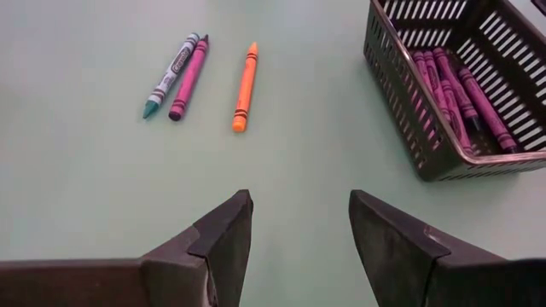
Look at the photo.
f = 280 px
The distance of the surface at [493, 219] from the surface at [368, 140] is about 9 cm.
The surface at [350, 124] lies at a distance from the surface at [108, 138] of about 16 cm.
Of the surface at [37, 202] and the surface at [368, 140], nearest the camera position is the surface at [37, 202].
The scene depth at the surface at [64, 234] is 14 cm.
The range from the camera to the surface at [366, 114] is 21 cm.
